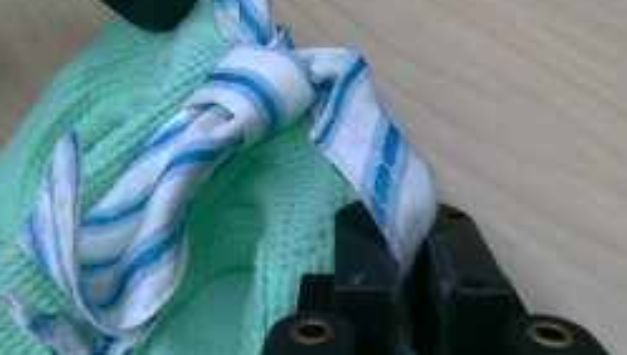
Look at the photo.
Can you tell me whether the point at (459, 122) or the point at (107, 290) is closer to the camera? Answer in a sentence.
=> The point at (107, 290) is closer.
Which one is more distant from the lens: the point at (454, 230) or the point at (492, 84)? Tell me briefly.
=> Looks like the point at (492, 84).
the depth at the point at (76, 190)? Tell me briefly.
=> Looks like 0.100 m.
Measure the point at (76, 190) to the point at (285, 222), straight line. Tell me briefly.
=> Best guess: 0.038 m.
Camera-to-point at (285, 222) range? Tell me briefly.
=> Roughly 0.106 m.
